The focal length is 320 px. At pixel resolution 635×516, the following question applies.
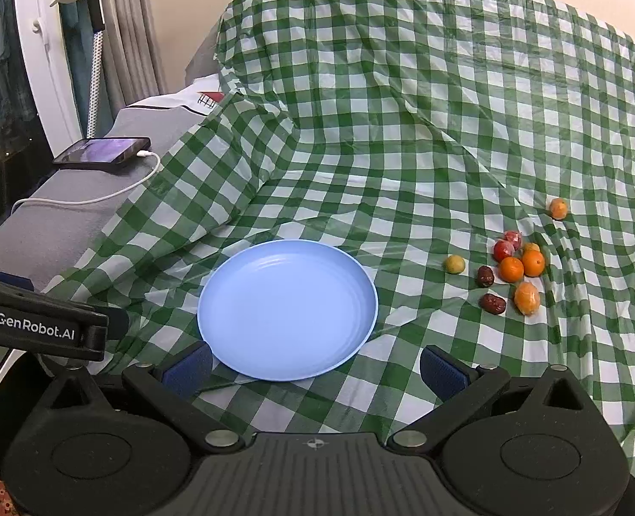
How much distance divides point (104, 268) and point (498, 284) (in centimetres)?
46.9

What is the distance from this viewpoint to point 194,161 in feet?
1.479

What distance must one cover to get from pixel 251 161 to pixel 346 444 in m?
0.537

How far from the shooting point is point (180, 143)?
43.5 centimetres

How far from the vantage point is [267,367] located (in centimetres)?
30.4

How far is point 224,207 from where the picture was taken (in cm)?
45.8

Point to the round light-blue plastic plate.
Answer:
(287, 309)

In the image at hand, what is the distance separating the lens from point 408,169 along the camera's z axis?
1.806 feet

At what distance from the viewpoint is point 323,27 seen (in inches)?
21.09

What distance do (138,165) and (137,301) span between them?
179 millimetres

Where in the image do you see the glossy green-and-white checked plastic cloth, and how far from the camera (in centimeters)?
(405, 134), 54.8 centimeters

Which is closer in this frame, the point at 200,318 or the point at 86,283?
the point at 86,283

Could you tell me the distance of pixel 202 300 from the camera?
0.344 meters

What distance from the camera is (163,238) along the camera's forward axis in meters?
0.358

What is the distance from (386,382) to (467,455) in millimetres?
262

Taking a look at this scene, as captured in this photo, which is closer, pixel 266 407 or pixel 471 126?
pixel 266 407

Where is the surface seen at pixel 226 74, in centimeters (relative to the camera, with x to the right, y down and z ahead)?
(-18.7, -37.9, 56.1)

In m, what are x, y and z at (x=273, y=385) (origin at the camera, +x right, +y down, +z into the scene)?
(-0.043, 0.123, 0.292)

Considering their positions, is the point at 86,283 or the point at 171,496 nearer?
the point at 171,496
